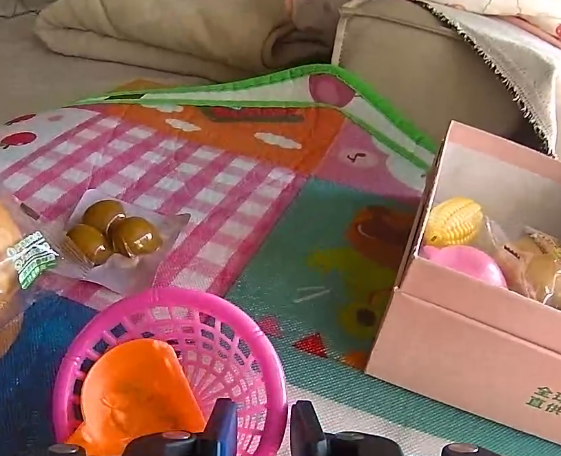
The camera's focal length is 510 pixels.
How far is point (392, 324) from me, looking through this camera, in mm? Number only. 210
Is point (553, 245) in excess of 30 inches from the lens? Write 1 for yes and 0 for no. 0
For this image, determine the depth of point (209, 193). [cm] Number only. 34.5
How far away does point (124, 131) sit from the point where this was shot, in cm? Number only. 40.5
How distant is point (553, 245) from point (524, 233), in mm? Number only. 20
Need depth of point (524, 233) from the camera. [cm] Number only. 28.2
